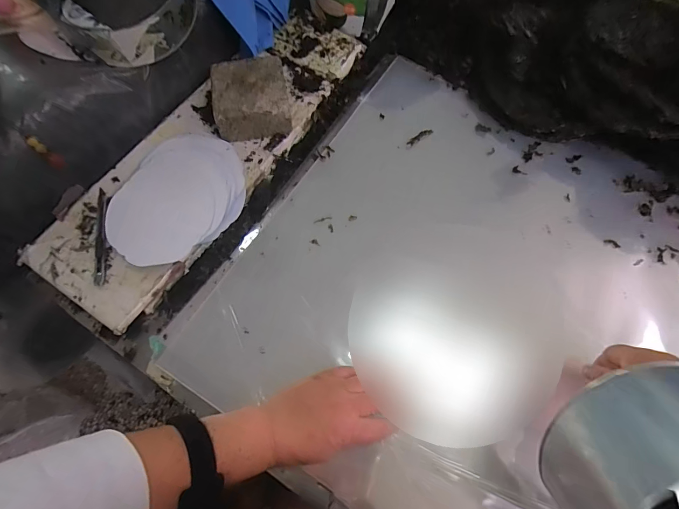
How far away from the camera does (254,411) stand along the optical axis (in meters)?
0.35

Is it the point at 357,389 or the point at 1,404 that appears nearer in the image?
the point at 357,389

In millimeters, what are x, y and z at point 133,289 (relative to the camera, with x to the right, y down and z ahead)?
(-248, 42, 436)

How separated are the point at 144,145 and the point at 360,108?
0.32 m

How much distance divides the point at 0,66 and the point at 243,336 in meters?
0.43

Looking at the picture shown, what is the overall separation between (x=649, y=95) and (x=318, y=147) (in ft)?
1.33

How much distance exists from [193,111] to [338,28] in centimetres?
27.3

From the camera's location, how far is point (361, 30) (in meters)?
0.59

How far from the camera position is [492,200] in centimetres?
49.1

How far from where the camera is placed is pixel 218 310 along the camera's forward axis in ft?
1.45

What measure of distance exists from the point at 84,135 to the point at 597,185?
0.69 meters

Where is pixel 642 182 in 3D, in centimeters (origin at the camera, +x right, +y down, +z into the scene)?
(40.7, -9.7, 48.7)

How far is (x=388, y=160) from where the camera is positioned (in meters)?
0.52

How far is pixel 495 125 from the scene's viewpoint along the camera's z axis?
529 millimetres

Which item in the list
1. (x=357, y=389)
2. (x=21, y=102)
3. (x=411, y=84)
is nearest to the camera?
(x=357, y=389)

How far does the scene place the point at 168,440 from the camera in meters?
0.29

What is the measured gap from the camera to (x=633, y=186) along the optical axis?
0.49m

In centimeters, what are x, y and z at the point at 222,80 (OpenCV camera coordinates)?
(-15.9, -23.7, 49.2)

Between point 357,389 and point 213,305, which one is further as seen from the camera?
point 213,305

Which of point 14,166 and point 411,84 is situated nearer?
point 14,166

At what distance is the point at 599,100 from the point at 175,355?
60.3cm

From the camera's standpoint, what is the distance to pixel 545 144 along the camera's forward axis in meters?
0.52

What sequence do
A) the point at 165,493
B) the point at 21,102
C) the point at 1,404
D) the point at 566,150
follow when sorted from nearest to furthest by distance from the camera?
1. the point at 165,493
2. the point at 21,102
3. the point at 566,150
4. the point at 1,404
